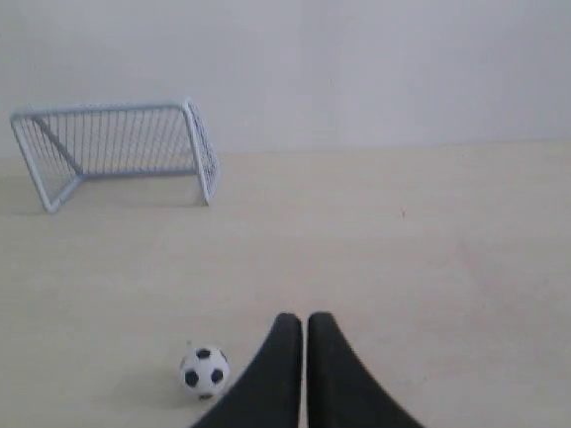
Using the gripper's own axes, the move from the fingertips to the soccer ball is 7.1 cm left, 15.0 cm down and 18.6 cm forward.
